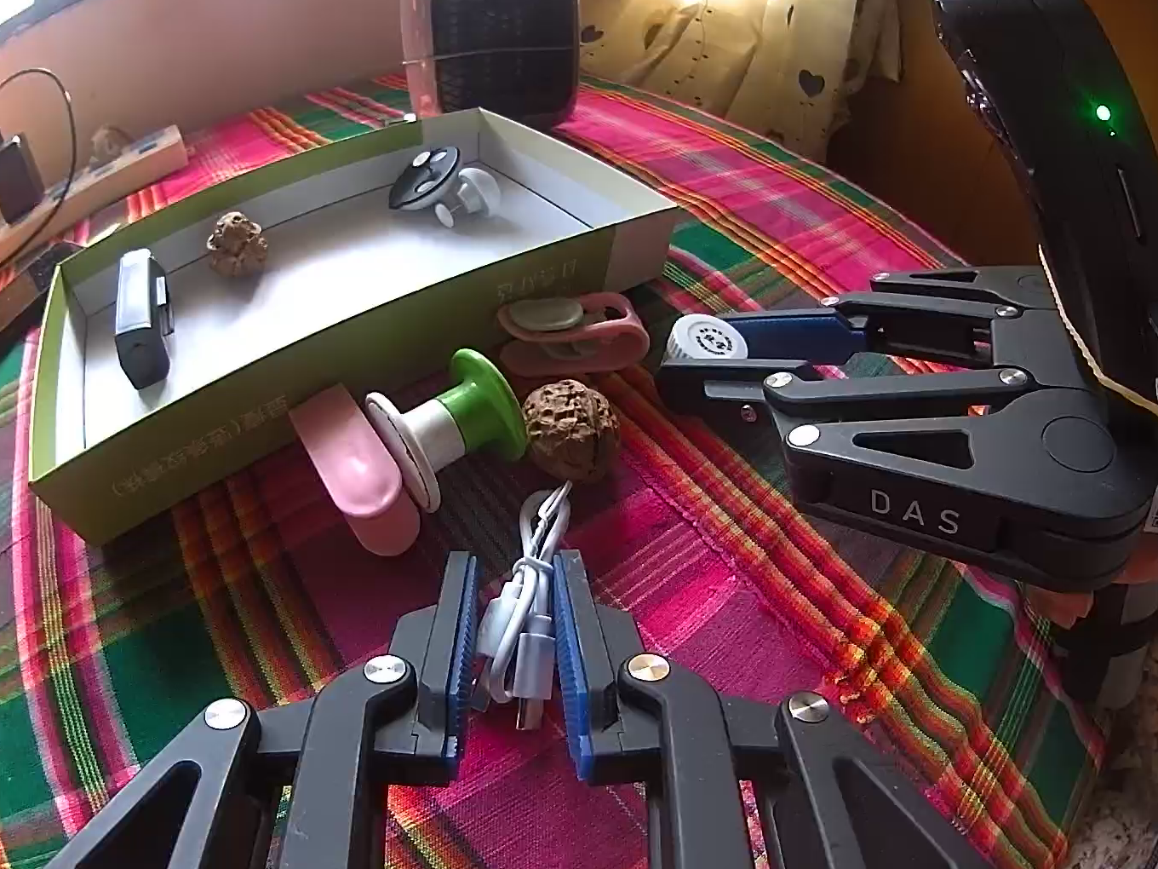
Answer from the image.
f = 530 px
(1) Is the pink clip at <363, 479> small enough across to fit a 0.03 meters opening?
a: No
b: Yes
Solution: b
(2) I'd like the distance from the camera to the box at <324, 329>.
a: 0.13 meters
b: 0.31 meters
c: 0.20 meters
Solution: a
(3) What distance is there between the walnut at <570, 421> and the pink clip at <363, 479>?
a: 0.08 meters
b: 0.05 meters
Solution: b
